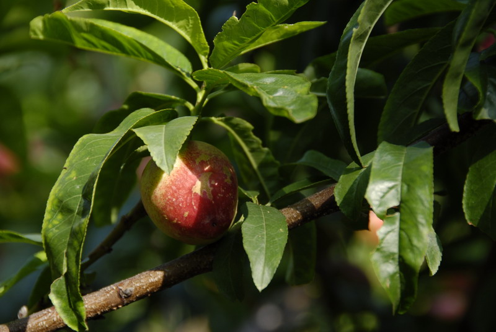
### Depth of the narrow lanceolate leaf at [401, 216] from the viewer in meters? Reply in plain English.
Somewhere near 0.448 meters.

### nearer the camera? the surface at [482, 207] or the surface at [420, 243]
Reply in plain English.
The surface at [420, 243].

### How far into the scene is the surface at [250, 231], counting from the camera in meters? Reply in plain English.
I'd say 0.486 meters.

